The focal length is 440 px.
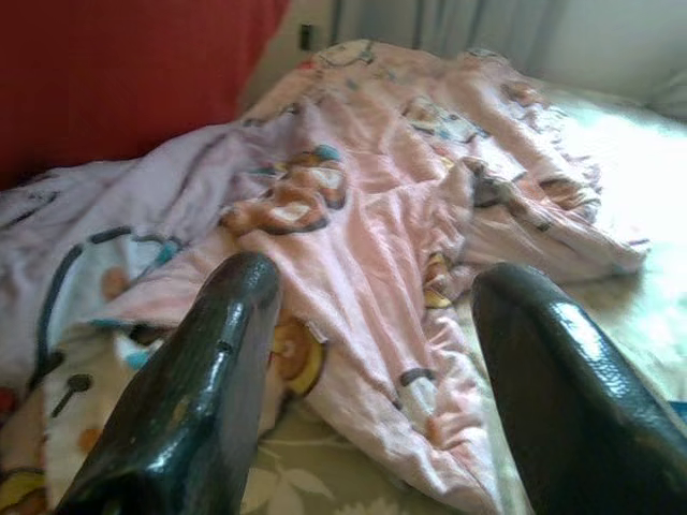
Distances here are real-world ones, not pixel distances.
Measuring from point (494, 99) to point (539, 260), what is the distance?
23.65 inches

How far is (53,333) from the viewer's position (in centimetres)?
36.3

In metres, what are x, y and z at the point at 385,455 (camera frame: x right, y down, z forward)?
(0.033, 0.155, 0.336)

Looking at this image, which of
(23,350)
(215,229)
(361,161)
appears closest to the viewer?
(23,350)

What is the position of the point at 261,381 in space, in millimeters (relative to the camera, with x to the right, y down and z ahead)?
(-17, 25, 87)

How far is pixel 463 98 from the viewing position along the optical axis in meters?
1.04

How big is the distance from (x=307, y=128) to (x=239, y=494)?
0.72 m

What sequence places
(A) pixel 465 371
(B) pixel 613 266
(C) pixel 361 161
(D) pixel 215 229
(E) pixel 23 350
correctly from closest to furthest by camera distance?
(E) pixel 23 350, (A) pixel 465 371, (D) pixel 215 229, (B) pixel 613 266, (C) pixel 361 161

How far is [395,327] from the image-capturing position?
422mm

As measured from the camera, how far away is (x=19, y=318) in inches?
14.02

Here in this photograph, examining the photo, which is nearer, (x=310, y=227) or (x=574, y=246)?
(x=310, y=227)

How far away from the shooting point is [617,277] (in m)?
0.61

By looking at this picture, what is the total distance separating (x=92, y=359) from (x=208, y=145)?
390 mm

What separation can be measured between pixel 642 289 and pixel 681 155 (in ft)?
2.20

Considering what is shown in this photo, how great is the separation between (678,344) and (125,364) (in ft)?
2.01

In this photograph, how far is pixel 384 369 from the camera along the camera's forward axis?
0.38 m

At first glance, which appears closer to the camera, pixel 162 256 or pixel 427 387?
pixel 427 387

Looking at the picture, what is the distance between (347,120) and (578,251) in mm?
477

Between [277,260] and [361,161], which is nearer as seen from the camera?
[277,260]

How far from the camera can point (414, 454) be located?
34.1 centimetres

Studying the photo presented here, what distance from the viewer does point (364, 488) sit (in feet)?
1.14

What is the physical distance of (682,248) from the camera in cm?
70.8

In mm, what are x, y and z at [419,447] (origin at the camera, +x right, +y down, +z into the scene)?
(61, 155, 348)
